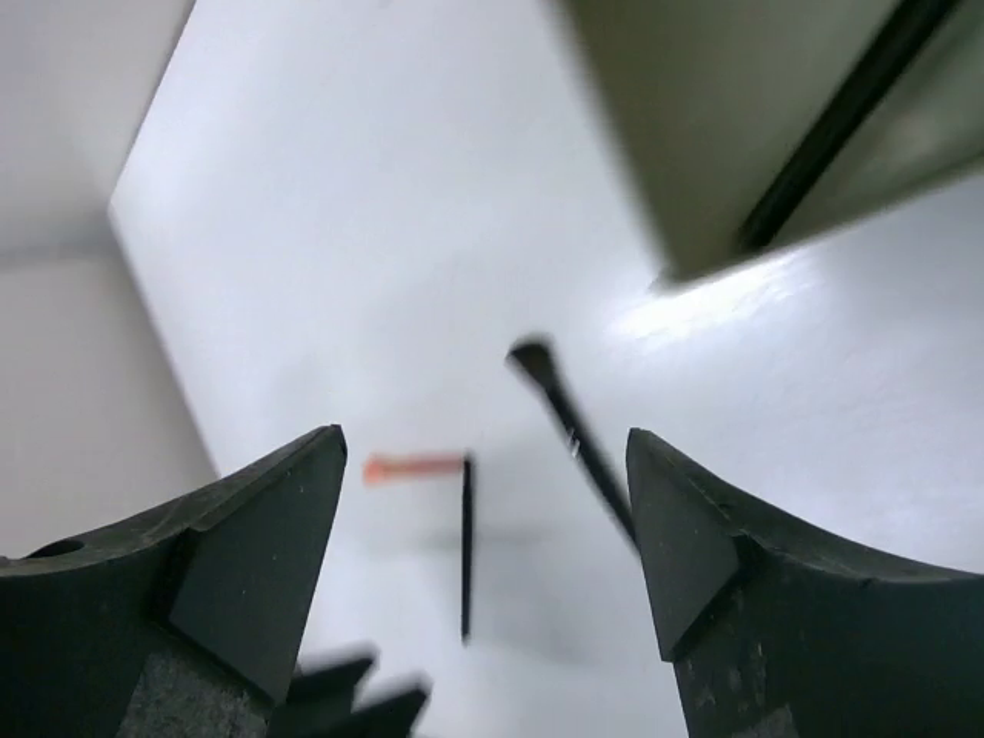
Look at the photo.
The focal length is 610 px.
What lateral offset separates the coral stick at 412,466 from the gripper's fingertips? In inches, please. 2.7 in to the left
How far does the TCP still need to travel forward to reach the level of the coral stick at 412,466? In inches, please. 6.4 in
